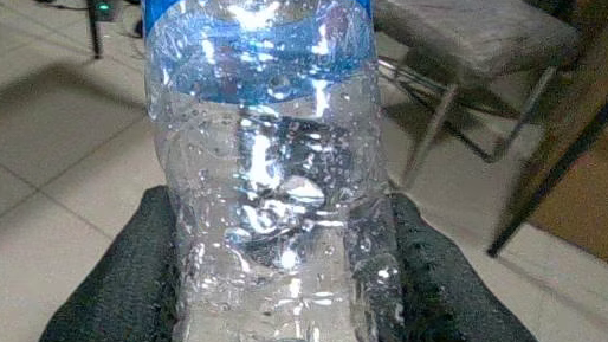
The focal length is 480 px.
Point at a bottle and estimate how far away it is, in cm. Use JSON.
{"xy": [266, 156], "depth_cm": 8.2}
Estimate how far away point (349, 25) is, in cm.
8.7
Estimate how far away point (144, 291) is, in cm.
6.9
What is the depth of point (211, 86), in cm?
8.4
